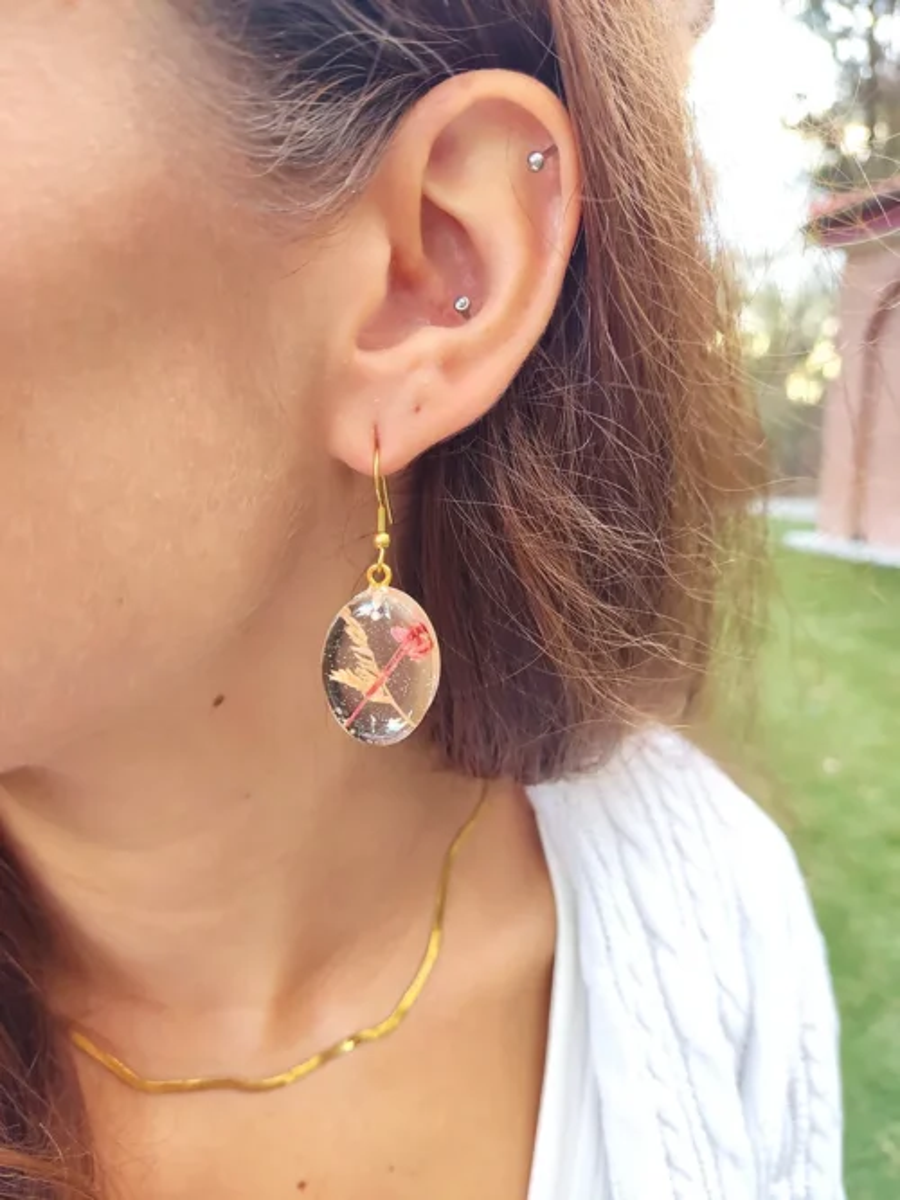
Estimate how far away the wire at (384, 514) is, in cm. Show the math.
Endpoints: (377, 440), (377, 588)
Real size ≈ 2.2 cm
Size in pixels = 588 - 440 = 148 px
Focal length ≈ 870 px
Distance from the camera = focal length · real size / size in pixels = 870 · 2.2 / 148 = 12.9 cm
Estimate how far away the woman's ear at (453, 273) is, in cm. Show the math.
Endpoints: (502, 70), (389, 476)
Real size ≈ 6.5 cm
Size in pixels = √((502 - 389)² + (476 - 70)²) = 421 px
Distance from the camera = focal length · real size / size in pixels = 870 · 6.5 / 421 = 13.4 cm
